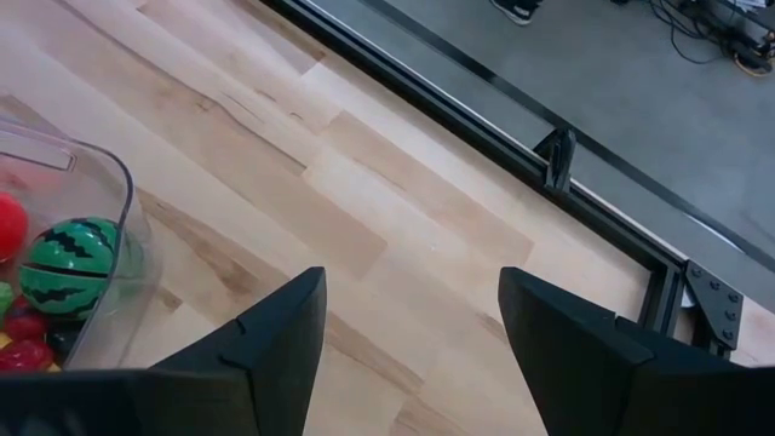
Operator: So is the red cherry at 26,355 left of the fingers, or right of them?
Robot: To reach the red cherry at 26,355, the hand has to go left.
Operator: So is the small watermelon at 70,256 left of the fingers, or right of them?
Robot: To reach the small watermelon at 70,256, the hand has to go left.
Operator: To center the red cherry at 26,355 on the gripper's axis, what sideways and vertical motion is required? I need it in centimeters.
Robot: The in-plane displacement from the gripper axis to the red cherry at 26,355 amounts to 21.1 centimeters to the left and 9.4 centimeters down.
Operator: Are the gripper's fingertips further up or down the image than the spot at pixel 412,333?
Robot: In the image, the gripper's fingertips appear further up.
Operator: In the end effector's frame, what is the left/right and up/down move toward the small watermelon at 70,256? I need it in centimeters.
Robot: The in-plane displacement from the gripper axis to the small watermelon at 70,256 amounts to 18.9 centimeters to the left and 4.4 centimeters down.
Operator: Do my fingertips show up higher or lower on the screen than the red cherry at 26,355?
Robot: In the image, the fingertips appear higher than the red cherry at 26,355.
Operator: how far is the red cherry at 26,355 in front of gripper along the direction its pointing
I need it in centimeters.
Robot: The approach-axis offset between the TCP and the red cherry at 26,355 is 8.0 centimeters.
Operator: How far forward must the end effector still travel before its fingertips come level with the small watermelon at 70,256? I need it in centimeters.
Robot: Along the gripper's pointing direction, the small watermelon at 70,256 lies ahead of the fingertips by 10.3 centimeters.
